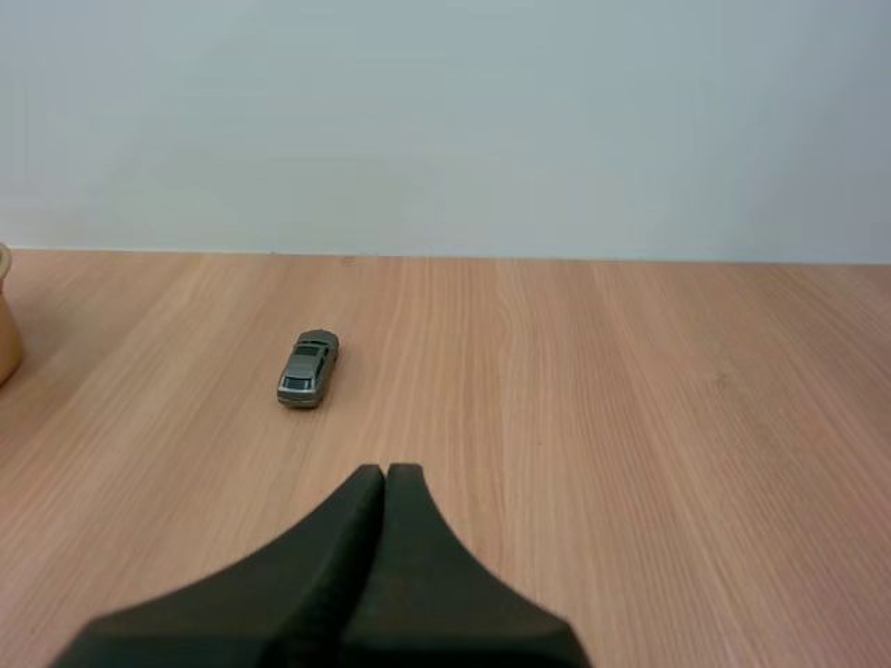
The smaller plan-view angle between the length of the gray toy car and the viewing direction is 5 degrees.
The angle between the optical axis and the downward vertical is 56 degrees.
